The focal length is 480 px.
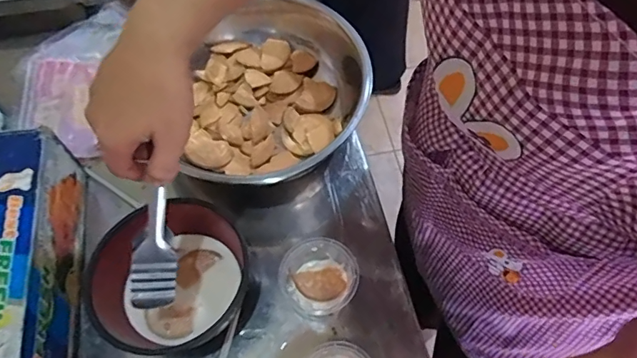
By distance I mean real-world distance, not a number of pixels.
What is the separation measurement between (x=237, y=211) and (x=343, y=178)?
0.13 m

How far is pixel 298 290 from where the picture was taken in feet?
1.58

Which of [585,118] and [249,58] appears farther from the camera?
[249,58]

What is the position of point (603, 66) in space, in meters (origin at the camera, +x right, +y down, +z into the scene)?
(0.098, -0.039, 0.155)

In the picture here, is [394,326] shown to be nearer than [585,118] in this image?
No

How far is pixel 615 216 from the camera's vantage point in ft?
0.70

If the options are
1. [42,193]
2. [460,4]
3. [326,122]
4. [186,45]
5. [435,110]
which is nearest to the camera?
[460,4]

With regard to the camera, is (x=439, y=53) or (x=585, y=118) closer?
(x=585, y=118)

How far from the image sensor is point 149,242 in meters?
0.41

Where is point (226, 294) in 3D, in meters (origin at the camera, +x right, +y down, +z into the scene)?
(-0.090, 0.116, 0.487)

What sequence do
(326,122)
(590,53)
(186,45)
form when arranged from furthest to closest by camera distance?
1. (326,122)
2. (186,45)
3. (590,53)

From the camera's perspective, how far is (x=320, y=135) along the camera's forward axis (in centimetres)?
56.9

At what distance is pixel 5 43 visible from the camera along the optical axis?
69.9 centimetres

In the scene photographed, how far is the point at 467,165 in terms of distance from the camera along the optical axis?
1.287ft

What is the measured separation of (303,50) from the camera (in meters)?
0.64

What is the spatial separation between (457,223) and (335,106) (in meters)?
0.23

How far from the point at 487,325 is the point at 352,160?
0.26 meters

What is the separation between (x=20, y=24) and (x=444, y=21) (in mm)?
676

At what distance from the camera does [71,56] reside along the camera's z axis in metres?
0.65

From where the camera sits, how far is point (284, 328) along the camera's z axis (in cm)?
47.9

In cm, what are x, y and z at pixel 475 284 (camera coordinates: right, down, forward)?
(18.2, 12.1, 52.6)

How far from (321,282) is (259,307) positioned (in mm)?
70

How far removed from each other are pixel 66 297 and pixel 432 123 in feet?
1.26
